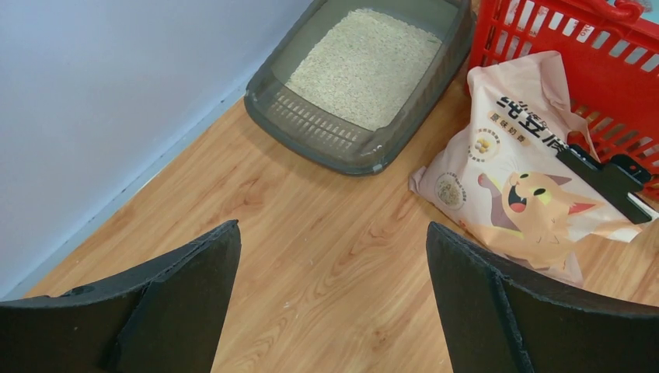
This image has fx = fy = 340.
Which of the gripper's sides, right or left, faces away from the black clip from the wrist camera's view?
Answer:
left
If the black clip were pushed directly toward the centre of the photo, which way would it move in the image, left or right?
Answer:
left
